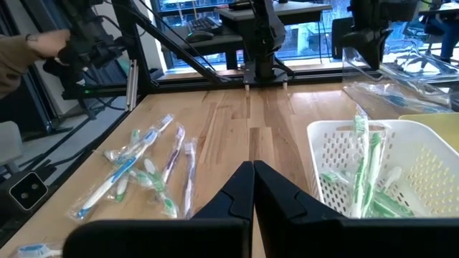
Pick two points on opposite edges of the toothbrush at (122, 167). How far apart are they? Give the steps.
Physical size: about 18.4 cm
Endpoints: (77, 218), (156, 131)
Apparent size = sqrt((156 - 77)^2 + (218 - 131)^2) = 118 px
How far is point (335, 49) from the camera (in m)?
3.201
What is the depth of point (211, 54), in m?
1.026
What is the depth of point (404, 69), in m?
0.619
